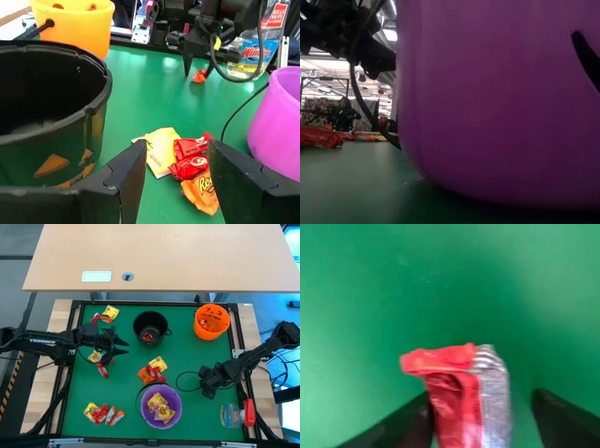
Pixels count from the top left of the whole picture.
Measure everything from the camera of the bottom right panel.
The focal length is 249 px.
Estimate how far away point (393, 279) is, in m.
0.091
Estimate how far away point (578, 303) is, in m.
0.089
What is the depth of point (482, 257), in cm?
8.6
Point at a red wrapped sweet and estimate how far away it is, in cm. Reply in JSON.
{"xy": [463, 412], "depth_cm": 8.3}
